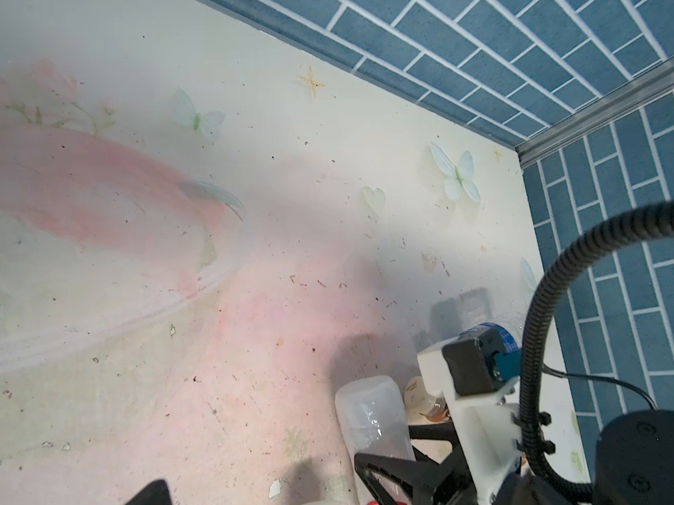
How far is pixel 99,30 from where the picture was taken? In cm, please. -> Somewhere near 28.7cm.
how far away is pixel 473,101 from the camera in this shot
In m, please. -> I'd say 0.578m.
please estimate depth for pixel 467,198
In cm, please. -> Roughly 53.3cm.
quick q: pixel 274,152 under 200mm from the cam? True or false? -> False.
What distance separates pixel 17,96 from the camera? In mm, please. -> Pixel 17,96 sits about 242mm away.
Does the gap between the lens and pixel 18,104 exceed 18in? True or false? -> False.
